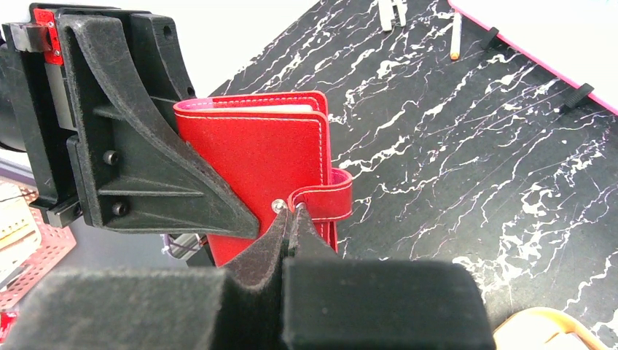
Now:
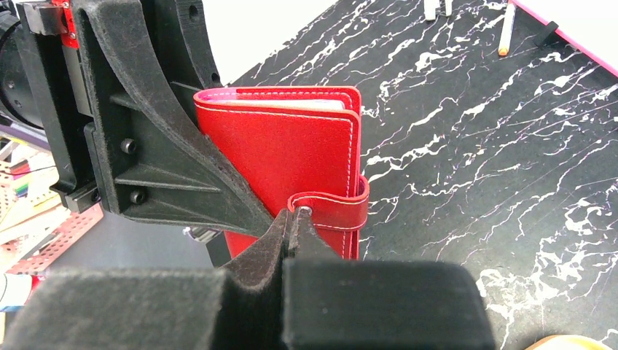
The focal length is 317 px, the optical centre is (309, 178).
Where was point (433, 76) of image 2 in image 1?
[394, 82]
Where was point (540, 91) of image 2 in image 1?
[490, 89]
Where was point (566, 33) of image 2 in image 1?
[506, 37]
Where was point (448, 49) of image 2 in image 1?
[405, 56]
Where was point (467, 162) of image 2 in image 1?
[431, 159]
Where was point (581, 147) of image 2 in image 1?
[530, 137]
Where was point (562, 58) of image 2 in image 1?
[505, 59]
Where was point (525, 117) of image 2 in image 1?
[479, 114]
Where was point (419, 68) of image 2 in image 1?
[380, 75]
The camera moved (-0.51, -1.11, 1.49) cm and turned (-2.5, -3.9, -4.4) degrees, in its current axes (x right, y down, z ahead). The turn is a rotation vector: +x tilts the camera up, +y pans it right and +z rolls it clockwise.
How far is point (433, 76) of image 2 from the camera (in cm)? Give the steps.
In image 1: (394, 82)
Lens distortion: small
Without the rotation = (394, 82) rotated by (2.5, 3.9, 4.4) degrees = (427, 72)
Disparity in x = 427 − 433 = -6 px, too small to triangulate
Depth by eye ≈ 50.0 cm
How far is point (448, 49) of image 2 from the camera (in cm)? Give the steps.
In image 1: (405, 56)
Lens distortion: small
Without the rotation = (405, 56) rotated by (2.5, 3.9, 4.4) degrees = (441, 46)
Disparity in x = 441 − 448 = -7 px, too small to triangulate
Depth by eye ≈ 50.9 cm
